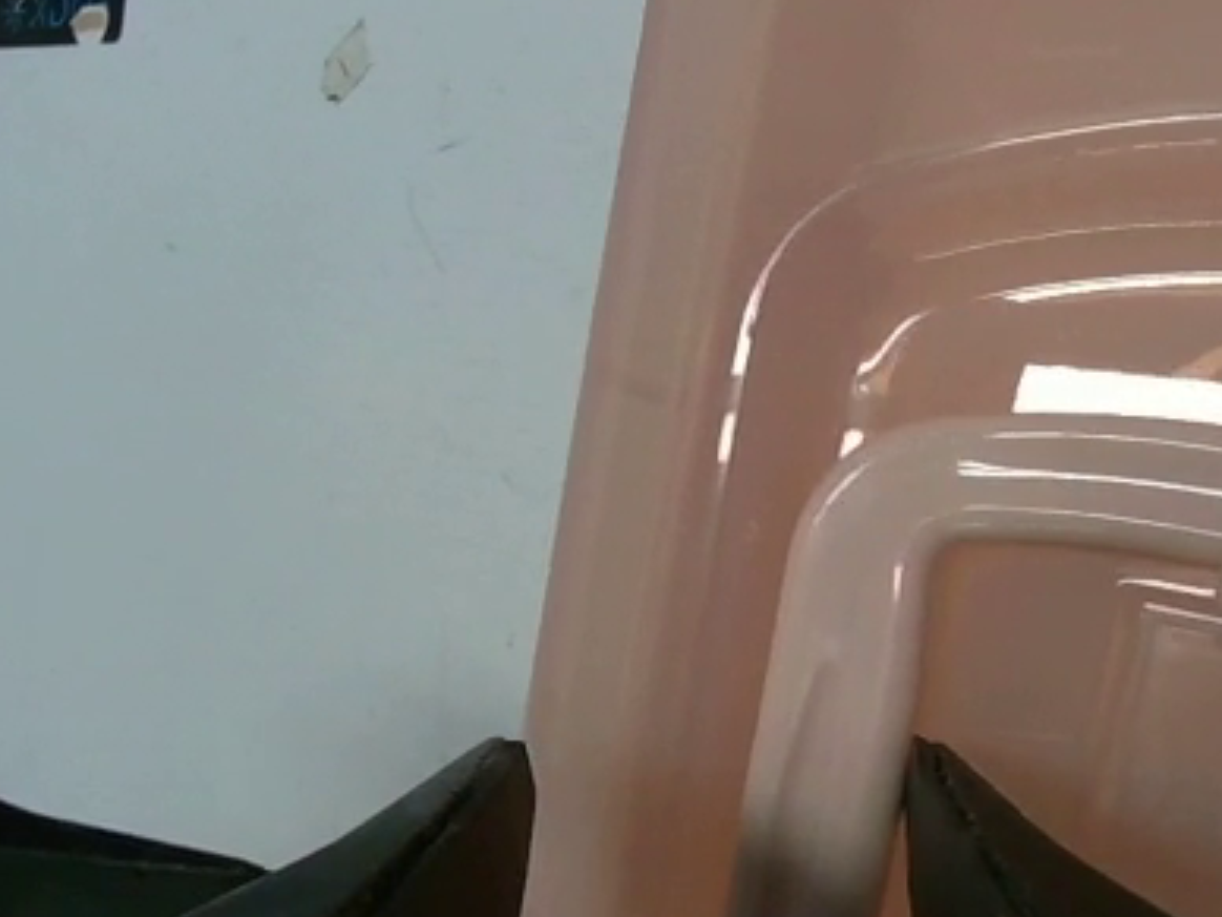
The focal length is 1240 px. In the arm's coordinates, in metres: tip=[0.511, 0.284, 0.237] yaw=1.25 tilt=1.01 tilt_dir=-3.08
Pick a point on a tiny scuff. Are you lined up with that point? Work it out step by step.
Tiny scuff: pixel (348, 58)
Going straight down, the gripper lands at: (1146, 717)
Offset right in the image ≈ -0.308 m
Offset up in the image ≈ 0.251 m
Image right, in the arm's axes = (cos(yaw), sin(yaw)) = (cos(1.25), sin(1.25)) = (0.315, 0.949)
Image up, in the arm's axes = (-sin(yaw), cos(yaw)) = (-0.949, 0.315)
Move = offset right * image right + offset up * image up = -0.308 * (0.315, 0.949) + 0.251 * (-0.949, 0.315) = (-0.335, -0.213) m
Goal = tip + move = (0.511, 0.284) + (-0.335, -0.213) = (0.176, 0.071) m
Distance to move = sqrt((-0.335)^2 + (-0.213)^2) = 0.397 m
Lined up (within 0.02 m)? 0.397 >= 0.02, so no
